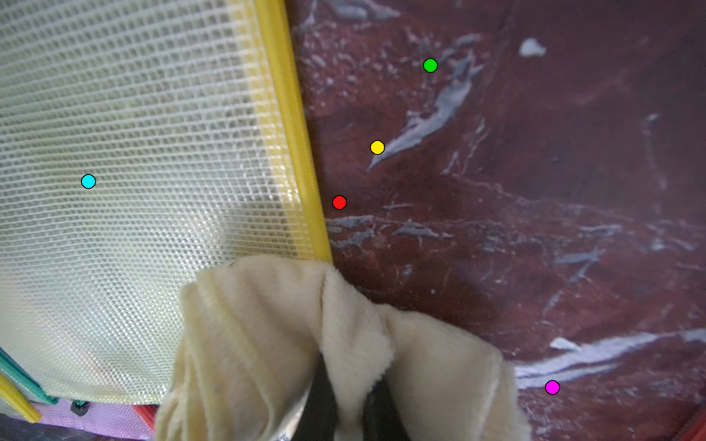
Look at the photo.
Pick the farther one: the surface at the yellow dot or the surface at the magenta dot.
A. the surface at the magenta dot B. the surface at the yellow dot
A
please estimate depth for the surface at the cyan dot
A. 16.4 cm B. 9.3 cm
B
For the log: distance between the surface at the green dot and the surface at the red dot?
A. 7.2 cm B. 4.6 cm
B
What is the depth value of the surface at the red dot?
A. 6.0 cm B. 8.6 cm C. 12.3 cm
B
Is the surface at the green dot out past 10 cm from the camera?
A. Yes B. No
B
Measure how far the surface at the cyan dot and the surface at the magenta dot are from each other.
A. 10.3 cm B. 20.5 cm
B
